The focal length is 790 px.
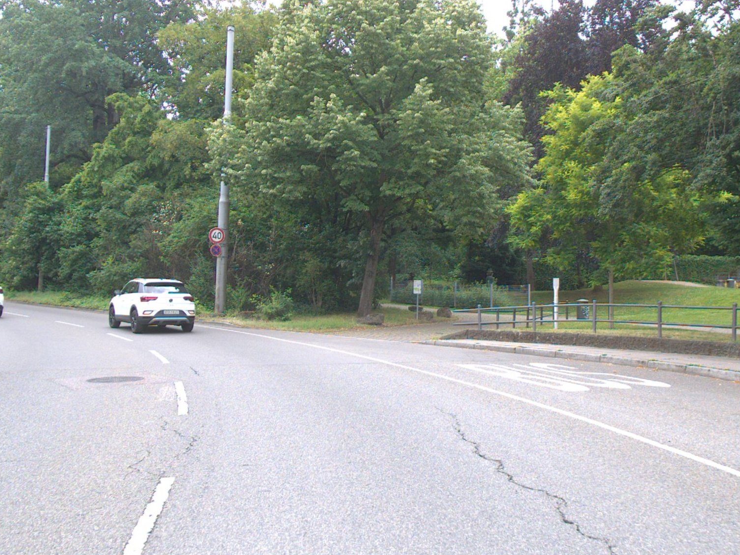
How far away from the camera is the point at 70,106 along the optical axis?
5016cm

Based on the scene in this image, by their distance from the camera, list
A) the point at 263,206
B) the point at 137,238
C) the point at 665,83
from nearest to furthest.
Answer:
the point at 665,83 → the point at 263,206 → the point at 137,238

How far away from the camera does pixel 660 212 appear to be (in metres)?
23.9

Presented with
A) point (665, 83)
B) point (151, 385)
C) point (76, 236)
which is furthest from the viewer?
point (76, 236)

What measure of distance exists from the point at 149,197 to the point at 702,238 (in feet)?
80.7

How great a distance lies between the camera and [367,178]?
27.3 metres

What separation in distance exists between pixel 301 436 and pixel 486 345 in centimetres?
1102

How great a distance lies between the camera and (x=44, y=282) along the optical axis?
4501 cm

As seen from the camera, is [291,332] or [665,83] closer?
[665,83]

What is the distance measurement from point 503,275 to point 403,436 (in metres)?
53.1

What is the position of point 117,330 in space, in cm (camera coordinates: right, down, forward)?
(-795, 160, 2521)

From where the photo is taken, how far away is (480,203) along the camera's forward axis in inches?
1084

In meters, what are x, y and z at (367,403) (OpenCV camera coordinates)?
(-0.03, 1.50, 9.91)

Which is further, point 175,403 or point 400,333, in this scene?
point 400,333

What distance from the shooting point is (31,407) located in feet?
32.4

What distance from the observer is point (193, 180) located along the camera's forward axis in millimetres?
42381

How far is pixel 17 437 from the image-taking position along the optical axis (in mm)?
8084

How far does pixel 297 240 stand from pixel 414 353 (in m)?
19.3

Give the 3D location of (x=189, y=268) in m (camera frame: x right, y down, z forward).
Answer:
(-7.44, -0.36, 32.96)

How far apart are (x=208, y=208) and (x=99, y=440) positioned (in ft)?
87.3

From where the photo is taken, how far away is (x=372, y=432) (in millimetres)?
7929

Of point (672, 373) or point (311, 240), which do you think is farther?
point (311, 240)

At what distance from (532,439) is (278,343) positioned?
13275mm
